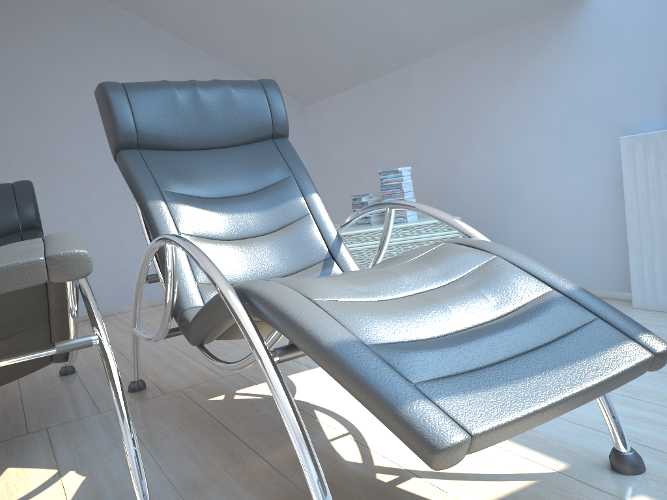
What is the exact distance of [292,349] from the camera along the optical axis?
1.16m

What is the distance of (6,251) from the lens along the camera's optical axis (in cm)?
107

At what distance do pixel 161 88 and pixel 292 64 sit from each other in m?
2.40

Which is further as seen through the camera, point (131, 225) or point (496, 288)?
point (131, 225)

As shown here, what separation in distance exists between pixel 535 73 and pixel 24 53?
3444mm

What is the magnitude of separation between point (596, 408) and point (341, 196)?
3501 millimetres

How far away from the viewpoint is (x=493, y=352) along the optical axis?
3.56 feet

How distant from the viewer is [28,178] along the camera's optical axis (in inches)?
162

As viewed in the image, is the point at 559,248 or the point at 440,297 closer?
the point at 440,297

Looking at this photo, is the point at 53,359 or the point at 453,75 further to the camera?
the point at 453,75

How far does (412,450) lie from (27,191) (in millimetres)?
2275

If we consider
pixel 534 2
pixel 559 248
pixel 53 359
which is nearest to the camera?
pixel 53 359

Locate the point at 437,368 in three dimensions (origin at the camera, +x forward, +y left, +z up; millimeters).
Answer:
(1011, -182, -207)

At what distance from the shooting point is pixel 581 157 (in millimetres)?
2944

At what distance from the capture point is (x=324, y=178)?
5198 millimetres

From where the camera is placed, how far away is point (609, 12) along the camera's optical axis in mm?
2698

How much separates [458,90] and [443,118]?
8.5 inches

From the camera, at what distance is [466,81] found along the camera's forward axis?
3536mm

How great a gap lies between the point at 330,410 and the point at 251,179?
3.08 ft

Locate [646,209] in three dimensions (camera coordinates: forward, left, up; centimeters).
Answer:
(258, -140, 18)

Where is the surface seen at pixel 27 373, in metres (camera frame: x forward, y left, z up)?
(1.83, 0.97, -0.39)

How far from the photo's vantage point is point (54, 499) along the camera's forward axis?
61.7 inches

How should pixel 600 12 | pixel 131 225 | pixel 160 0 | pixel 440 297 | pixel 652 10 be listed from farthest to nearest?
pixel 131 225, pixel 160 0, pixel 600 12, pixel 652 10, pixel 440 297
